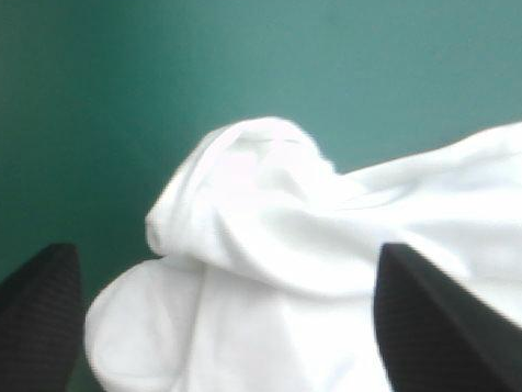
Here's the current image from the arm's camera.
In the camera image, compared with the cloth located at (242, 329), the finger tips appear higher.
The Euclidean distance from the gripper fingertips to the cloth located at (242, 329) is 125 mm.
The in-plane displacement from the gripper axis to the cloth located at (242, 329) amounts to 6 mm to the right and 88 mm down.
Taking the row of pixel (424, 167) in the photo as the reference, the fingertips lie below it.
